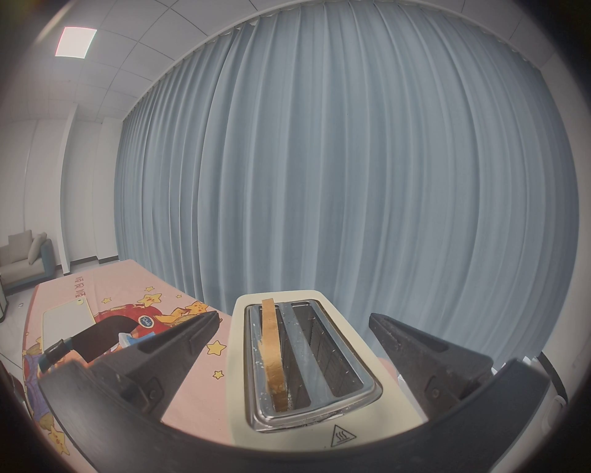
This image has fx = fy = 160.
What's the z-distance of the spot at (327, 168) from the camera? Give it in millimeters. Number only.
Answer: 702
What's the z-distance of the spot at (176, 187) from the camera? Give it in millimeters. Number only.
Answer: 1106
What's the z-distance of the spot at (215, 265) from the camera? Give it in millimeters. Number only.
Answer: 1055
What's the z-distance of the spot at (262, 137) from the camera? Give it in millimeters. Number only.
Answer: 791
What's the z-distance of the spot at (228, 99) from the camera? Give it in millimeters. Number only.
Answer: 847
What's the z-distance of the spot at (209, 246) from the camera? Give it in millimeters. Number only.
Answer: 1024
